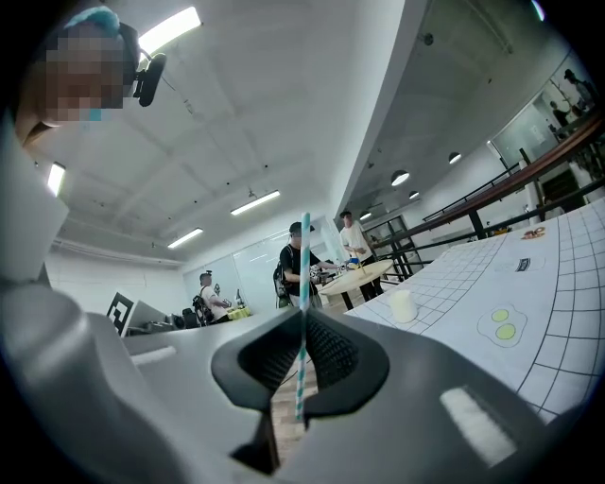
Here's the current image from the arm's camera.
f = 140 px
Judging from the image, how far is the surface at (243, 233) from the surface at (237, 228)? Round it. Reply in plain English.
approx 0.3 metres
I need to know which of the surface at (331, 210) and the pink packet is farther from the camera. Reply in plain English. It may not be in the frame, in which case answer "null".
null
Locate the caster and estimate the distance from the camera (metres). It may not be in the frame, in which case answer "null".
null
